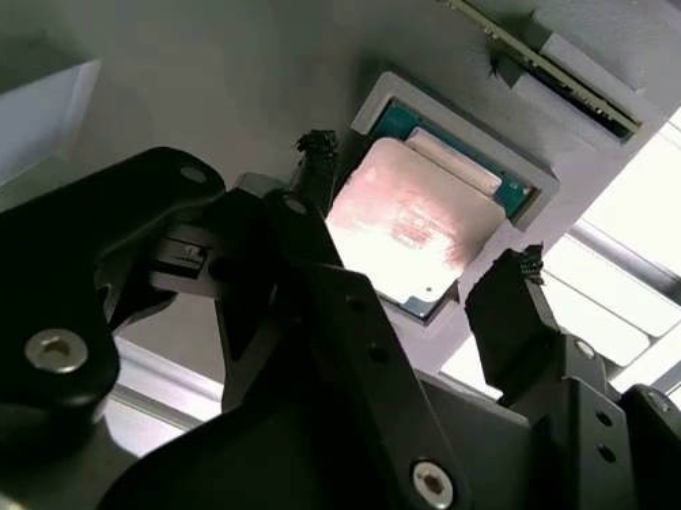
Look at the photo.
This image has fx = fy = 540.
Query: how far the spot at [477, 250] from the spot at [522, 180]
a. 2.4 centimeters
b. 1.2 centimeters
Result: a.
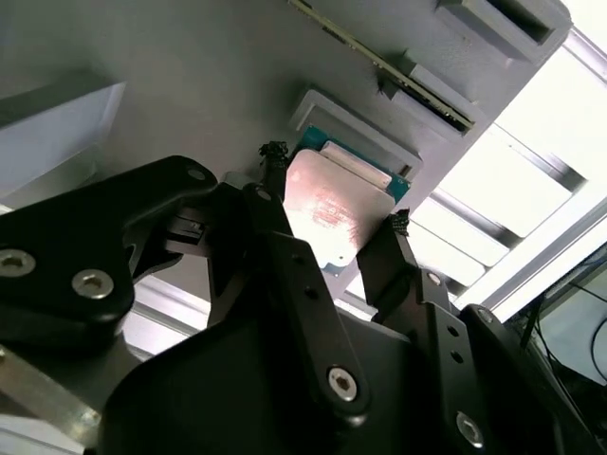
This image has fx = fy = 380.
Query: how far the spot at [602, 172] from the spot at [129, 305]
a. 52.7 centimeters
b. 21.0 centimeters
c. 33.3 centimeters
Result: b.
